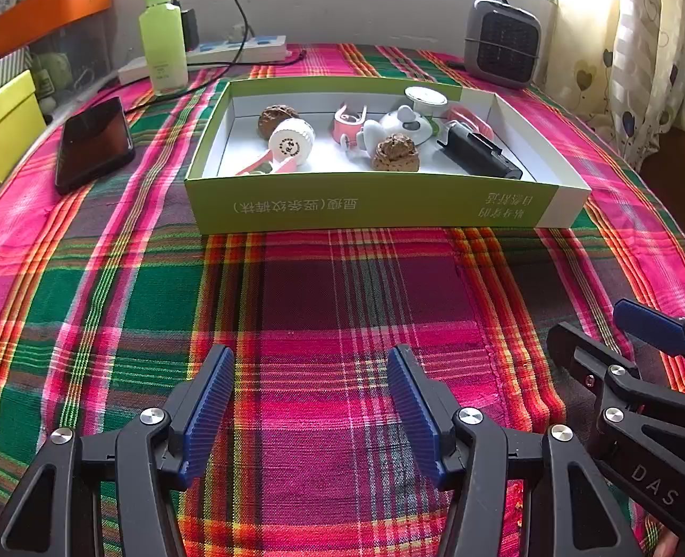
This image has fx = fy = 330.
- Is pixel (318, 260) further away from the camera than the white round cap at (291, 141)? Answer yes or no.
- no
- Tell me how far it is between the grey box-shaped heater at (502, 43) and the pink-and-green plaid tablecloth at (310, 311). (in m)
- Straight line: 0.469 meters.
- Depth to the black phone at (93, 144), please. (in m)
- 0.206 meters.
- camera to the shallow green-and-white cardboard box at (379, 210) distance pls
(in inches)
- I'd estimate 6.3 inches.
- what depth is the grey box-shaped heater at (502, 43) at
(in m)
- Approximately 0.336 meters.
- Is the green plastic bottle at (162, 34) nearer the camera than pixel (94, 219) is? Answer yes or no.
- no
